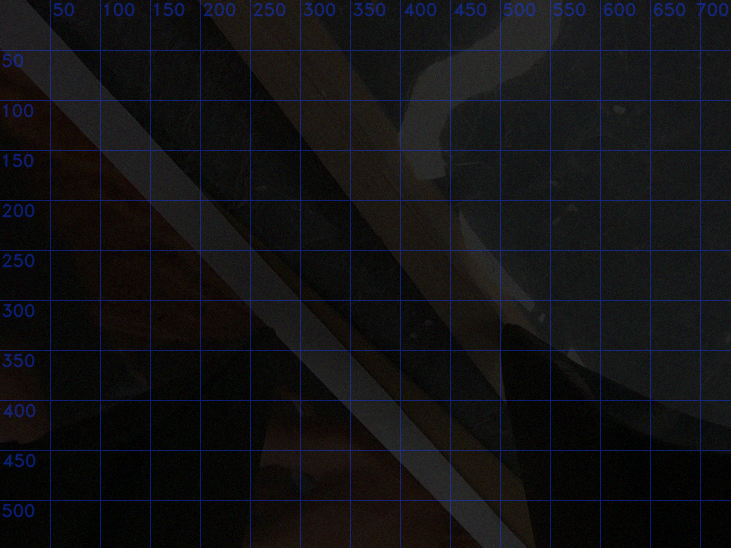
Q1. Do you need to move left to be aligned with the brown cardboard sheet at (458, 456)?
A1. no

